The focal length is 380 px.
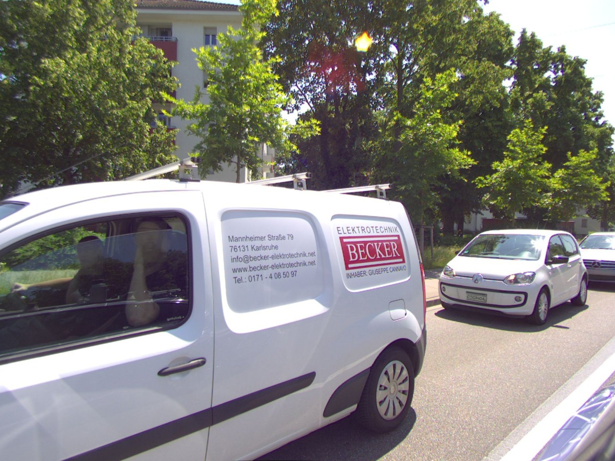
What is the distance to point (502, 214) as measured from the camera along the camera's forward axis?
42120mm

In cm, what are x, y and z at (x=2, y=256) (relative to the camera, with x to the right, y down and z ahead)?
(-118, 10, 139)

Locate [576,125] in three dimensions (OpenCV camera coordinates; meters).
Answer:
(22.01, -8.34, 33.12)

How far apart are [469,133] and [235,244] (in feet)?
86.2

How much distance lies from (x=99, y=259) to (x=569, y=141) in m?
38.9

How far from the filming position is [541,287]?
20.2 ft

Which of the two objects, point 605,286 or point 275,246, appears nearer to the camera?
point 275,246

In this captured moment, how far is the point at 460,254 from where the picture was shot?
751 cm

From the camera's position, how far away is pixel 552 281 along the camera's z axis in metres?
6.38

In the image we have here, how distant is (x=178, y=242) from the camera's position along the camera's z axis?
6.57 feet

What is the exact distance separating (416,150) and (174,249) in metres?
12.8

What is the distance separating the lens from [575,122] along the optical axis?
33.2m

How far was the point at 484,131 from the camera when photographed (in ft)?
80.0

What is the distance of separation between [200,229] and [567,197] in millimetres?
27840

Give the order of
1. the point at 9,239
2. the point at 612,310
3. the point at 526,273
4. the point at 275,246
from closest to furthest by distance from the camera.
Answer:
the point at 9,239
the point at 275,246
the point at 526,273
the point at 612,310

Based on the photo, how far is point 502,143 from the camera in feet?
80.0

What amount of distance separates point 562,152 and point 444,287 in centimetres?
3403

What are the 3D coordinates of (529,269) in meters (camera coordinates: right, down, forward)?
(3.44, 0.58, 6.24)

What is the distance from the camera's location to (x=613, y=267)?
33.1ft

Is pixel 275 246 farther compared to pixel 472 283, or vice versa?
pixel 472 283

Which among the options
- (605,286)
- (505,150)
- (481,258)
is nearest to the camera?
(481,258)

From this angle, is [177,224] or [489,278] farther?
[489,278]

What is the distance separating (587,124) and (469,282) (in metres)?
35.6
